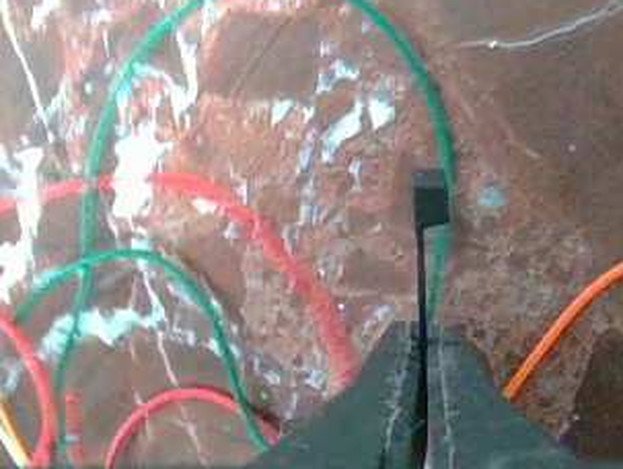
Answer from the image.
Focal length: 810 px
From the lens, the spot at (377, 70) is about 162 millimeters away.
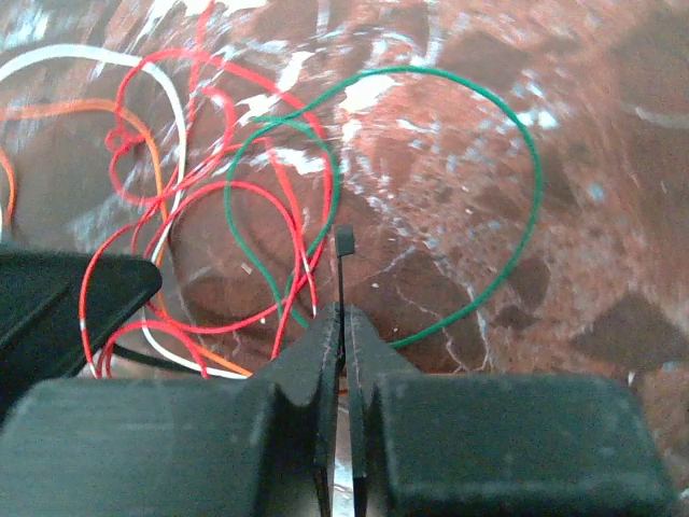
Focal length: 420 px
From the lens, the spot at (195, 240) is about 188 millimeters away.
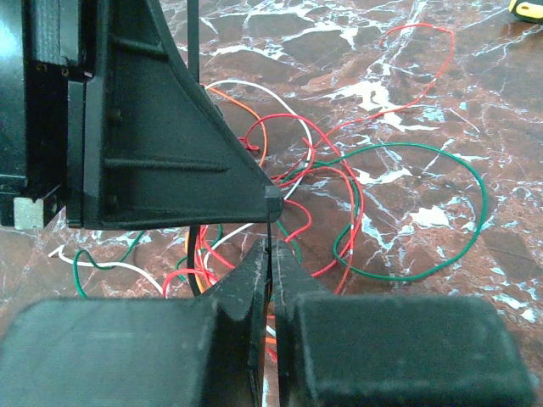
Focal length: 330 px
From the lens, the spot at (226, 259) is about 218 millimeters away.
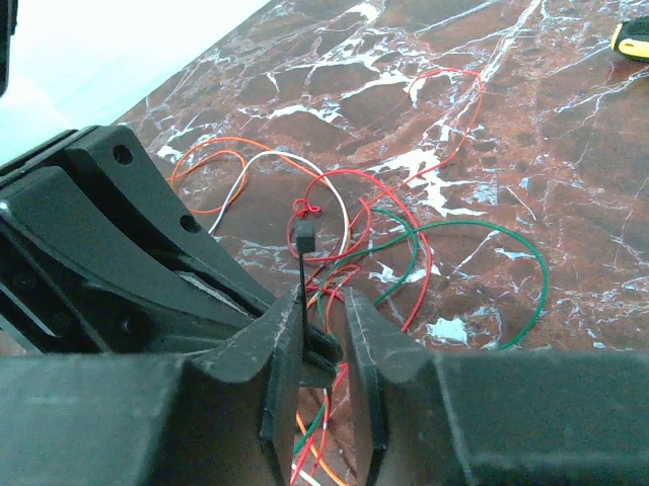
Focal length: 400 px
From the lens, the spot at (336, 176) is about 309 millimeters away.
